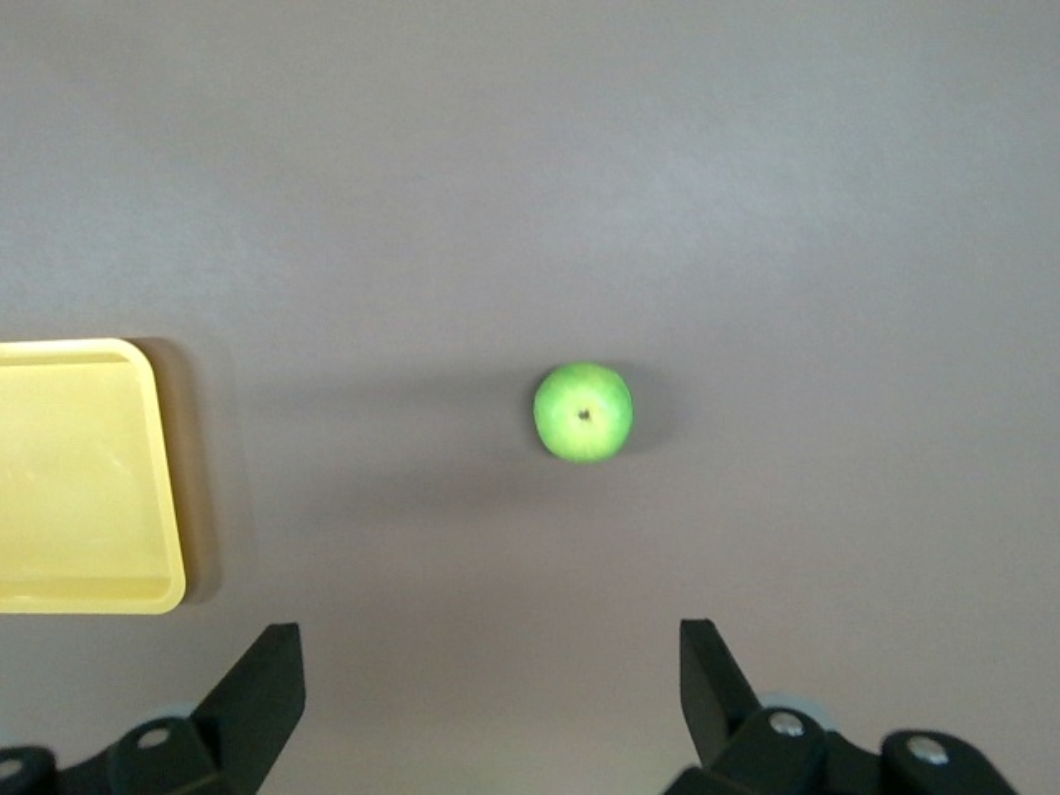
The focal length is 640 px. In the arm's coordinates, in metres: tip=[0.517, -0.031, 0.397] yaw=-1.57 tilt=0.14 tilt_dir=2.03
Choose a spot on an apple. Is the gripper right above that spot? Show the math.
Apple: pixel (583, 401)
Spot straight below the gripper: (570, 402)
Offset right in the picture ≈ 0.010 m
Offset up in the picture ≈ 0.001 m
Picture right, in the arm's axes = (cos(yaw), sin(yaw)) = (cos(-1.57), sin(-1.57)) = (0.001, -1.000)
Picture up, in the arm's axes = (-sin(yaw), cos(yaw)) = (1.000, 0.001)
Move = offset right * picture right + offset up * picture up = 0.010 * (0.001, -1.000) + 0.001 * (1.000, 0.001) = (0.001, -0.010) m
New position = tip + move = (0.517, -0.031) + (0.001, -0.010) = (0.518, -0.041) m
Length of the move = sqrt(0.001^2 + (-0.010)^2) = 0.010 m
Lined up (within 0.02 m)? 0.010 < 0.02, so yes
